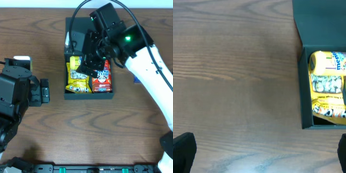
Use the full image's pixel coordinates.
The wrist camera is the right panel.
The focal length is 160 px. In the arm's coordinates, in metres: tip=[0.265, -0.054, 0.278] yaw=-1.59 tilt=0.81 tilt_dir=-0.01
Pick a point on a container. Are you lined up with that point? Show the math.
Container: pixel (306, 86)
Spot straight below the gripper: (265, 143)
Error right in the picture ≈ 0.089 m
Error up in the picture ≈ 0.119 m
Picture right, in the arm's axes = (cos(yaw), sin(yaw)) = (cos(-1.59), sin(-1.59)) = (-0.019, -1.000)
Picture up, in the arm's axes = (-sin(yaw), cos(yaw)) = (1.000, -0.019)
Move = error right × picture right + error up × picture up = 0.089 × (-0.019, -1.000) + 0.119 × (1.000, -0.019) = (0.117, -0.091) m
Target = tip + move = (0.265, -0.054) + (0.117, -0.091) = (0.382, -0.145) m
Length of the move = √(0.117² + (-0.091)²) = 0.148 m
Lined up (within 0.02 m)? 0.148 ≥ 0.02, so no
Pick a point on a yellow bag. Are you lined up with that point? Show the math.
Yellow bag: pixel (330, 98)
Spot straight below the gripper: (265, 143)
Error right in the picture ≈ 0.145 m
Error up in the picture ≈ 0.098 m
Picture right, in the arm's axes = (cos(yaw), sin(yaw)) = (cos(-1.59), sin(-1.59)) = (-0.019, -1.000)
Picture up, in the arm's axes = (-sin(yaw), cos(yaw)) = (1.000, -0.019)
Move = error right × picture right + error up × picture up = 0.145 × (-0.019, -1.000) + 0.098 × (1.000, -0.019) = (0.095, -0.147) m
Target = tip + move = (0.265, -0.054) + (0.095, -0.147) = (0.360, -0.201) m
Length of the move = √(0.095² + (-0.147)²) = 0.175 m
Lined up (within 0.02 m)? 0.175 ≥ 0.02, so no
